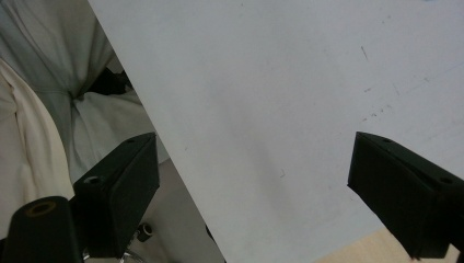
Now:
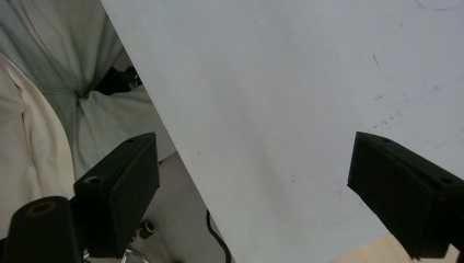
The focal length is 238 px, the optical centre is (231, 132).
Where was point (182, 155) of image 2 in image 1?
[170, 150]
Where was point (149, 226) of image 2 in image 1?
[147, 229]
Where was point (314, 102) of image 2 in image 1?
[303, 95]
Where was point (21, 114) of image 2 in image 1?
[14, 113]
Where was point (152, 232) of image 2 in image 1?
[150, 235]
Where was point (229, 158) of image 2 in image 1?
[217, 153]
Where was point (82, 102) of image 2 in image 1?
[77, 103]
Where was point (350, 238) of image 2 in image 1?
[342, 233]
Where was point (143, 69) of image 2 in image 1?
[131, 64]
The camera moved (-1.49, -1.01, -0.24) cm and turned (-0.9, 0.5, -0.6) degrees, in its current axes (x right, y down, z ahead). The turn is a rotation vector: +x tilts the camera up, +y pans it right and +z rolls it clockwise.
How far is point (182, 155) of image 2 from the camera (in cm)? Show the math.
Match in image 1: (170, 150)
Lens distortion: small
With the camera's turn undone = (170, 150) rotated by (0.9, -0.5, 0.6) degrees = (168, 146)
Parallax in x = 168 - 182 = -14 px
Pixels from centre = 168 - 231 = -63 px
Depth = (focal length * move right - pixels from centre * move ahead) / parallax = (238 * (-1.49) - (-63) * (-0.24)) / (-14) = (-354.62 - 15.12) / (-14) = -369.74 / (-14) = 26.4 cm
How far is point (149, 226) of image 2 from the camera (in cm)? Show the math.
Match in image 1: (147, 229)
Lens distortion: small
With the camera's turn undone = (147, 229) rotated by (0.9, -0.5, 0.6) degrees = (144, 224)
Parallax in x = 144 - 149 = -5 px, too small to triangulate
Depth: about 93.1 cm
